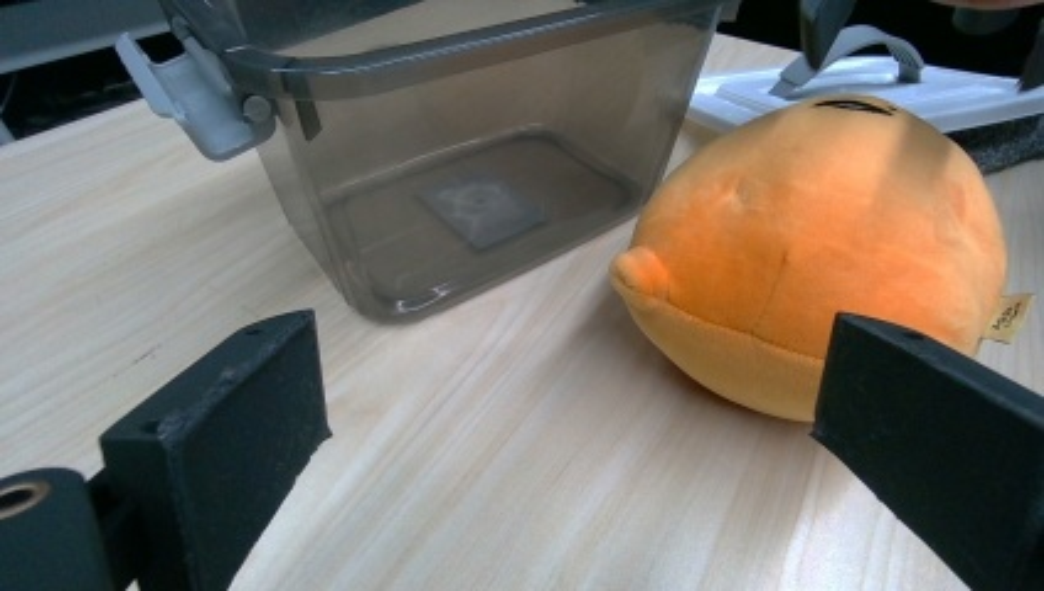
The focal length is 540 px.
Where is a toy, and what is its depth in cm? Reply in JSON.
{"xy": [816, 247], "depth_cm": 16.1}
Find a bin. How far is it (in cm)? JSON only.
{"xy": [471, 185], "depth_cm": 22.1}
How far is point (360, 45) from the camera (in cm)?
29.8
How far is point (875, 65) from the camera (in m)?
0.417
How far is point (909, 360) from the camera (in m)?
0.069
